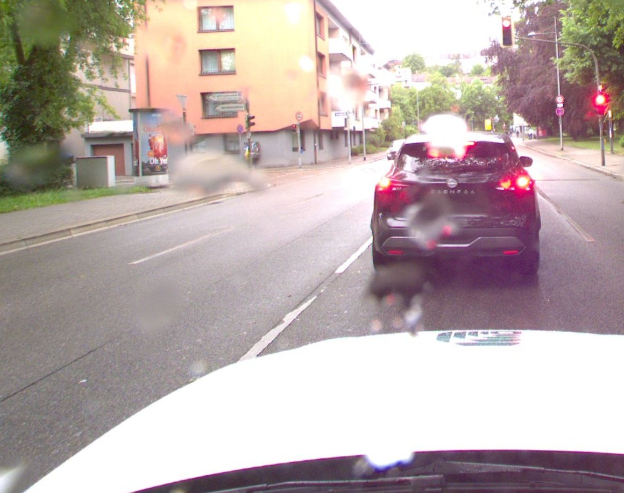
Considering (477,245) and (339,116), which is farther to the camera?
(339,116)

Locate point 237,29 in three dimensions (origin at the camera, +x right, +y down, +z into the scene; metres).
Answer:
(-4.83, -13.77, 34.64)

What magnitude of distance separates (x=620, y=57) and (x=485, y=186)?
97.7ft

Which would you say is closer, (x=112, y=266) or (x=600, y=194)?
(x=112, y=266)

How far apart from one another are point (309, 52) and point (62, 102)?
17711mm

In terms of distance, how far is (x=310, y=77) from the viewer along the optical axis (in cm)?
3410

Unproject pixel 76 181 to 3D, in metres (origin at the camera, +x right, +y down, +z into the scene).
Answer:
(-8.57, -2.69, 23.47)

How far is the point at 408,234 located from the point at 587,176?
14.6m

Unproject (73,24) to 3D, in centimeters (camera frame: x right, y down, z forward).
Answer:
(-793, -762, 1993)

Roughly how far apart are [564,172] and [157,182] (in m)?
16.2

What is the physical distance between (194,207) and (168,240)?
5686 mm

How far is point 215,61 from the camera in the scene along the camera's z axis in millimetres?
36063

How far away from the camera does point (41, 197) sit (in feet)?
60.3

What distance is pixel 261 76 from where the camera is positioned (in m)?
34.9

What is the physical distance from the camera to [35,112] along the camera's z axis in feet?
66.4

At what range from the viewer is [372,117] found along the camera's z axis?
178ft

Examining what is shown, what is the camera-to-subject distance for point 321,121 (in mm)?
36913

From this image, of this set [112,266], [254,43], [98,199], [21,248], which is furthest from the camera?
[254,43]

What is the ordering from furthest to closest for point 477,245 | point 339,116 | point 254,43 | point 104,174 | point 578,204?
point 339,116, point 254,43, point 104,174, point 578,204, point 477,245

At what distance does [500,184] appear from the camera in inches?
195

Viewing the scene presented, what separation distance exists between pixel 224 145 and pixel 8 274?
29.0 meters

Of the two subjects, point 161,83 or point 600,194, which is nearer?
point 600,194

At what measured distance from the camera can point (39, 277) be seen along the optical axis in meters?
8.28
